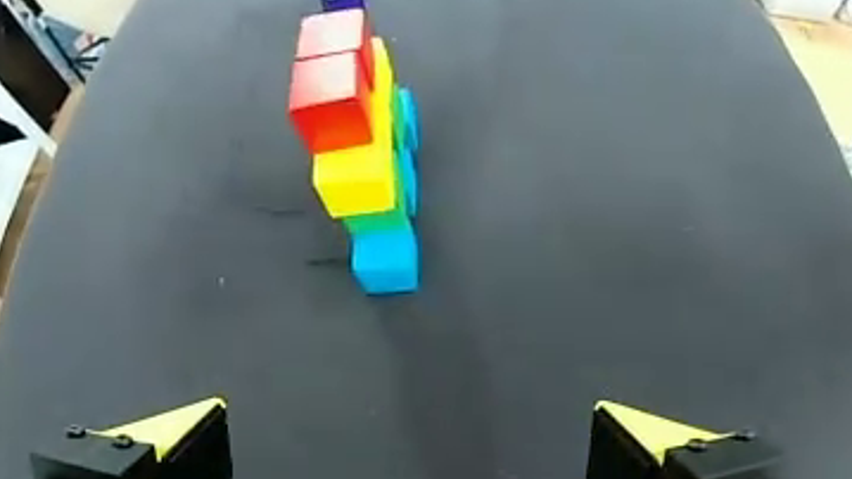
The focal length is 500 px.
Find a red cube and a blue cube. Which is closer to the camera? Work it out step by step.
Red cube: pixel (328, 91), depth ≈ 19.5 cm
Blue cube: pixel (388, 262), depth ≈ 25.5 cm
Compare the depths: 19.5 < 25.5
Closer to the camera: red cube
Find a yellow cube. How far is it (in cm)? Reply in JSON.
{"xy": [354, 181], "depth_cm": 21.1}
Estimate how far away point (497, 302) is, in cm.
26.6
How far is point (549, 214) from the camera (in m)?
0.29
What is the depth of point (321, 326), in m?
0.27
